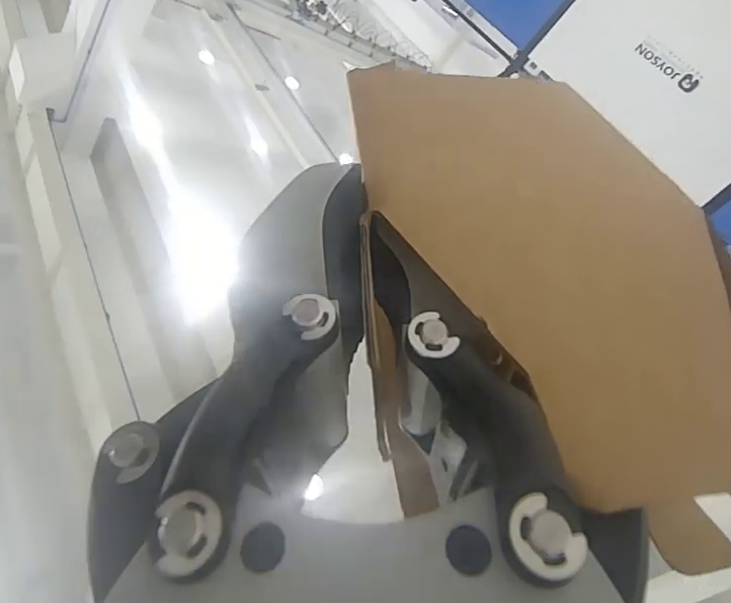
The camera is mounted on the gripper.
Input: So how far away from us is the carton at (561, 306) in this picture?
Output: ~0.096 m.
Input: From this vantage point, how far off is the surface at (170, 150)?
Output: ~5.791 m.
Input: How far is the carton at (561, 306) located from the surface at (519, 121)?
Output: ~0.070 m.
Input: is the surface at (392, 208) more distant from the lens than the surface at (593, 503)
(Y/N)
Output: Y.
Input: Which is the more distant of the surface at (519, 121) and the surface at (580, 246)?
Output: The surface at (519, 121).
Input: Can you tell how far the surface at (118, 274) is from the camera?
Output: ~5.404 m.
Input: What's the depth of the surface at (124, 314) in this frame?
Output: ~5.213 m.
